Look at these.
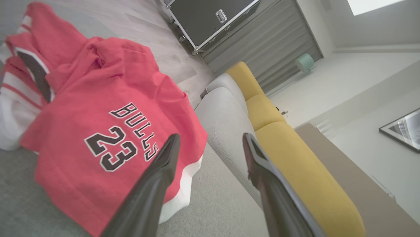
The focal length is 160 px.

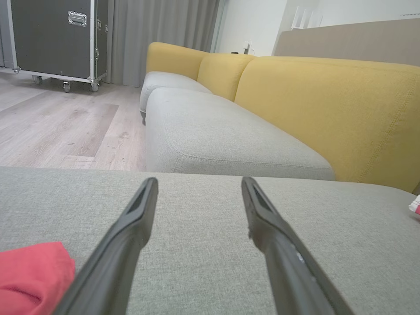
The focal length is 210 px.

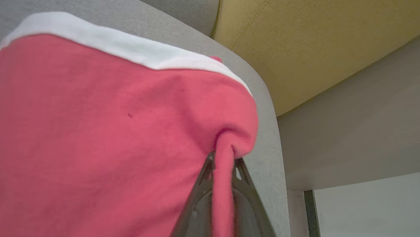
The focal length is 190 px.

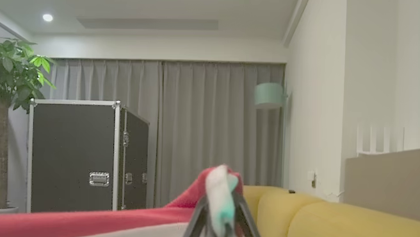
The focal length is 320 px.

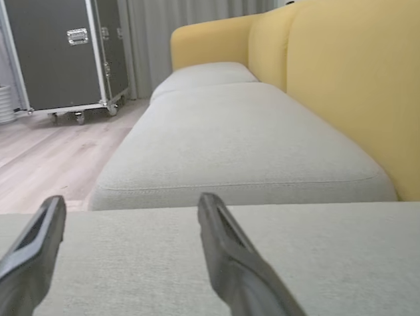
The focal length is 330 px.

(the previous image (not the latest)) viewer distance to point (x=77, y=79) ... 3795 mm.
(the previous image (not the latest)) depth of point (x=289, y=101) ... 3336 mm.
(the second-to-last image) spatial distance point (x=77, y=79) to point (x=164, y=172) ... 1477 mm.
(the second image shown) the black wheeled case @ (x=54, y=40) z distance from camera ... 1899 mm.
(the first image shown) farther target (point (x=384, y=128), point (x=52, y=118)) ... Point (x=384, y=128).
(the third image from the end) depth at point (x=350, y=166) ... 425 mm.
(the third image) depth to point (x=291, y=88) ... 465 mm.
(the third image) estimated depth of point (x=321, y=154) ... 471 mm.
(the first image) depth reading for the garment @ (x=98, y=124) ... 138 mm.
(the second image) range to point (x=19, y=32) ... 1800 mm.
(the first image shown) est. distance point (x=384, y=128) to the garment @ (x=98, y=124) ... 2145 mm.
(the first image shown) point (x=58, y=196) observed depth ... 114 mm.
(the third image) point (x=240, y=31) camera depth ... 386 mm.
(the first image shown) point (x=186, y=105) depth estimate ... 235 mm.
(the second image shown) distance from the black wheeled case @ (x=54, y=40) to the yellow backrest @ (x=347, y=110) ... 2410 mm.
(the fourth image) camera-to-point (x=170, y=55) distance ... 3740 mm.
